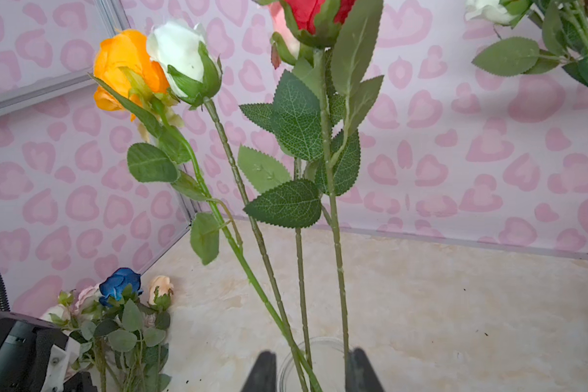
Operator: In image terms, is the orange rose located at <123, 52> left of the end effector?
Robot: yes
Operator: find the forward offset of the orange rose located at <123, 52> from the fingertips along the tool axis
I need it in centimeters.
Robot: 21.4 cm
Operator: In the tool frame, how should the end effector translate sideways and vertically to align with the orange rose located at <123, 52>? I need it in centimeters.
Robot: left: 14.3 cm, up: 5.5 cm
